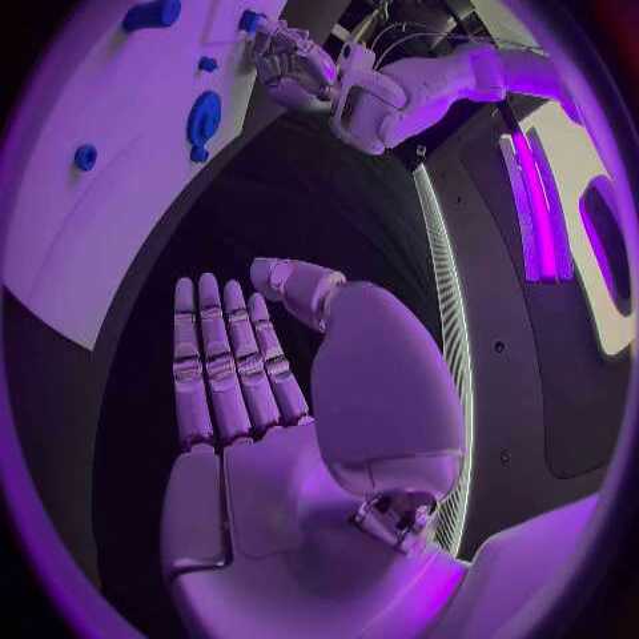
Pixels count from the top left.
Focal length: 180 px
Q1. Check whether the spot at pixel (421, 155) lies at a greater depth than the spot at pixel (454, 213).
A1. yes

Q2. Report the depth value at the spot at pixel (181, 164). No need to be exact.
A2. 6 in

Q3. What's the depth of the spot at pixel (213, 153) in this frame? No need to be exact.
A3. 9 in

Q4. What's the distance from my viewpoint to the spot at pixel (172, 173)? No need to be exact.
A4. 6 in

Q5. At what distance from the camera does the spot at pixel (179, 164) appear? No need to be exact.
A5. 6 in

Q6. Next, the distance between the spot at pixel (181, 164) and the spot at pixel (213, 153). No need to be exact.
A6. 3 in

